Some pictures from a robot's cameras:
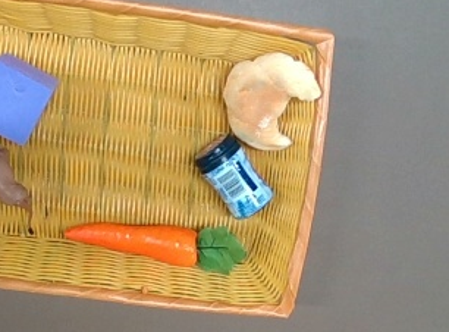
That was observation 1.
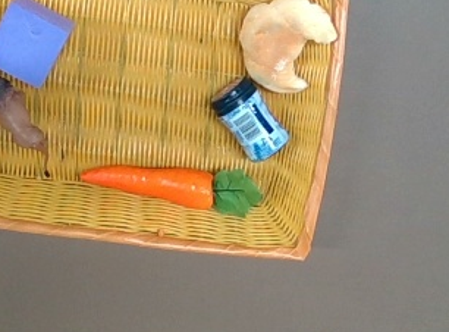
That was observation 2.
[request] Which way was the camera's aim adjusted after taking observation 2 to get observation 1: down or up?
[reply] up
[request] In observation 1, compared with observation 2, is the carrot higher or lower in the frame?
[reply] lower
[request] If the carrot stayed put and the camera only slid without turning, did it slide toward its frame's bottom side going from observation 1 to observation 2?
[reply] yes
